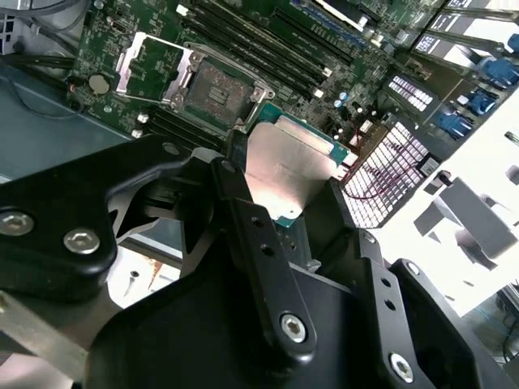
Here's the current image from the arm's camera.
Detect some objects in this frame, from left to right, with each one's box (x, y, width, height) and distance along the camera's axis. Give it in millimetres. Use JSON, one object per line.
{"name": "silver screw", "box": [0, 212, 34, 24], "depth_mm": 60}
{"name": "silver screw", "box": [63, 229, 37, 25], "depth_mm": 63}
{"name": "green motherboard", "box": [69, 0, 371, 148], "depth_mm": 326}
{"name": "black RAM slot", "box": [146, 109, 78, 43], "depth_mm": 361}
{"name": "silver screw", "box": [162, 143, 17, 13], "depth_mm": 105}
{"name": "black RAM slot", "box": [199, 2, 128, 82], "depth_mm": 314}
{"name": "black RAM slot", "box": [272, 7, 81, 58], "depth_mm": 297}
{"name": "silver screw", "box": [281, 314, 26, 29], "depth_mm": 63}
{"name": "silver screw", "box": [389, 353, 25, 30], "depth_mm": 67}

